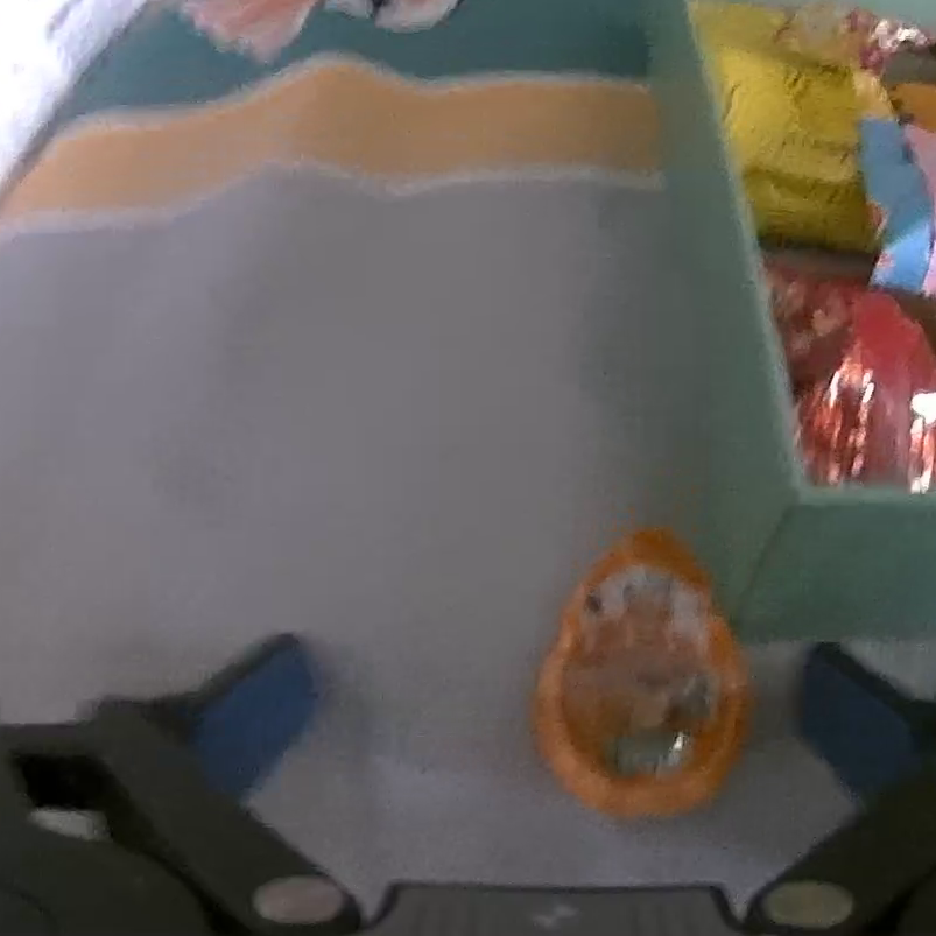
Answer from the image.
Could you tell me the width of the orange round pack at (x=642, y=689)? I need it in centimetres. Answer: The orange round pack at (x=642, y=689): about 3.8 centimetres.
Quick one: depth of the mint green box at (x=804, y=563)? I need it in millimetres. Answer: Close to 136 millimetres.
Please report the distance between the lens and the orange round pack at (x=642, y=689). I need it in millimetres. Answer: Maybe 149 millimetres.
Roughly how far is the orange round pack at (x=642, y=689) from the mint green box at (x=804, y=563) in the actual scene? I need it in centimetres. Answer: roughly 3.7 centimetres
